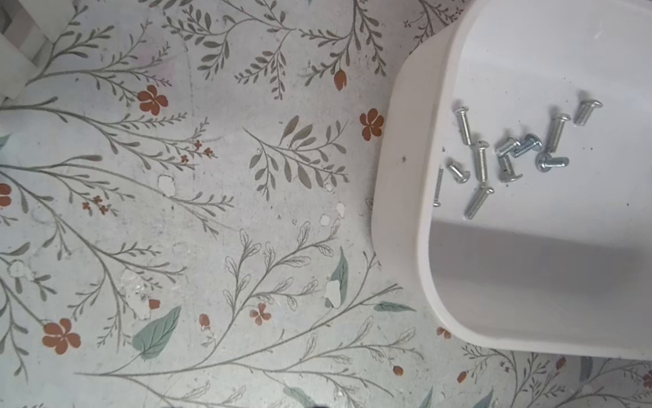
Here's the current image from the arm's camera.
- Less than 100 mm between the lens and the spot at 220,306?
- no
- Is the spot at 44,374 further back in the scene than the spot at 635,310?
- no
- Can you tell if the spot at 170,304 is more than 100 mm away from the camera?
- yes
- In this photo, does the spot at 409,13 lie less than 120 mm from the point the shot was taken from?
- no
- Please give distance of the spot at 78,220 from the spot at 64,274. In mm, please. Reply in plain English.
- It's about 27 mm.
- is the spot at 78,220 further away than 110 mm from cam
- yes
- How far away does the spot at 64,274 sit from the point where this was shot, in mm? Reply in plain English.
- The spot at 64,274 sits about 175 mm away.
